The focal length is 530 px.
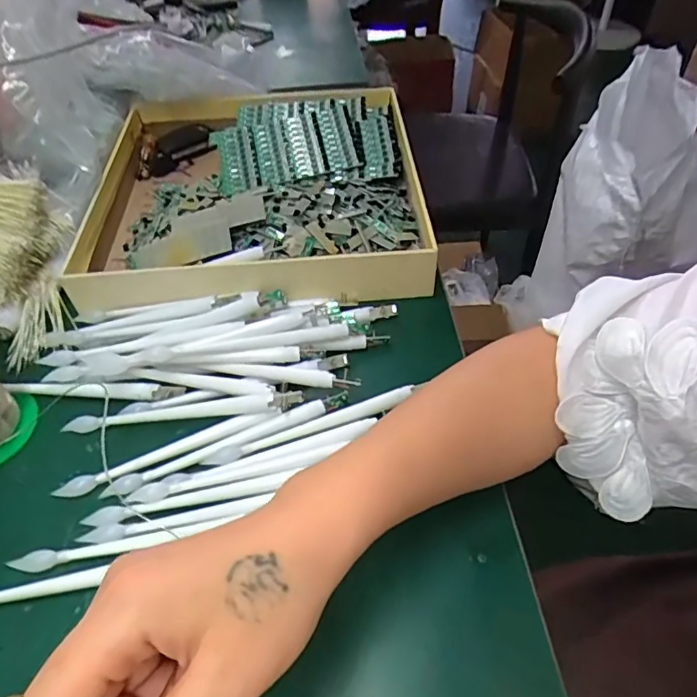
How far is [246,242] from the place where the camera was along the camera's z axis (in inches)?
16.82

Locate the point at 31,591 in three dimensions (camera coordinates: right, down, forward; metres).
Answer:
(-0.170, 0.130, 0.283)

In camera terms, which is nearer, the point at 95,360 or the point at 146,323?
the point at 95,360

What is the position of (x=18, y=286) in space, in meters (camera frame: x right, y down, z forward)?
(-0.250, -0.047, 0.402)

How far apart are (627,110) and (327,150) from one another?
0.492m

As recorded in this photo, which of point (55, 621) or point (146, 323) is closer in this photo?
point (55, 621)

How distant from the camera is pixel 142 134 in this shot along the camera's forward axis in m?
0.534

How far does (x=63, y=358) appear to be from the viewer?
1.190ft

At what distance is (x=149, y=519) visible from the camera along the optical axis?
305mm

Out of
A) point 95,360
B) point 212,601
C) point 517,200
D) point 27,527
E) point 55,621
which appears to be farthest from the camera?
point 517,200

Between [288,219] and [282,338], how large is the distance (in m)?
0.112

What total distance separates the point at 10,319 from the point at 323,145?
29.8 centimetres

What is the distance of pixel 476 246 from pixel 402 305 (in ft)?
1.881

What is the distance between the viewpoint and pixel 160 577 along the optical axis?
181mm

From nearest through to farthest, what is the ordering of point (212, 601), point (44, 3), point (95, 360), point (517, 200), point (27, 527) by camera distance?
point (212, 601) < point (27, 527) < point (95, 360) < point (44, 3) < point (517, 200)

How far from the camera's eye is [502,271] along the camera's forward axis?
1.401 m

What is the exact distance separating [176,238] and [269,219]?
0.077 m

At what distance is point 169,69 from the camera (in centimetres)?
49.5

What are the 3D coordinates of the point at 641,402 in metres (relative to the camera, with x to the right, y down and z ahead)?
(0.147, 0.027, 0.265)

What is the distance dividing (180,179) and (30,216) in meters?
0.155

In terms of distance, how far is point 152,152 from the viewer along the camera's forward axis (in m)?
0.526

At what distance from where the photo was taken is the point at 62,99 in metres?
0.460
